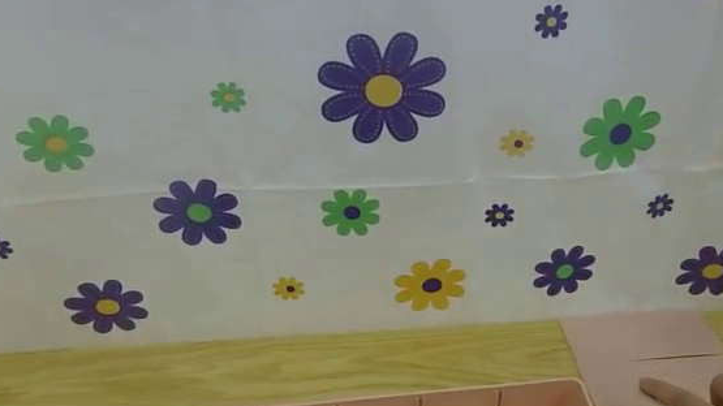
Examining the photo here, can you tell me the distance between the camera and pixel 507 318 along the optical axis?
2.149 feet

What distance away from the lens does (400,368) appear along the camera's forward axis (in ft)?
2.004

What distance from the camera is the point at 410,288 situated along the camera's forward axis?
0.636 metres

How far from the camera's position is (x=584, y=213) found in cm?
60.7

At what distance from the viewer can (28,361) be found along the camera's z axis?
2.143 feet

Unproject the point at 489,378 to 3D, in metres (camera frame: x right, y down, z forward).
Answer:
(0.118, 0.179, 0.592)

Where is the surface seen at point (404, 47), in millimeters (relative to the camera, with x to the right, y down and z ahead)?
(34, -128, 515)

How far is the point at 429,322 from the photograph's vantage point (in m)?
0.655

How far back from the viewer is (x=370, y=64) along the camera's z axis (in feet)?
1.713

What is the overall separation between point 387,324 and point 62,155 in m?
0.326

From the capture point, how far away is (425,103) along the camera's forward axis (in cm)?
54.0

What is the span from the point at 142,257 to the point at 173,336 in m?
0.100

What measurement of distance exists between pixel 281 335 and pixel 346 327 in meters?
0.065

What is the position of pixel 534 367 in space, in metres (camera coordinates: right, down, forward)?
(0.162, 0.171, 0.599)

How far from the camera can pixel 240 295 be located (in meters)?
0.635
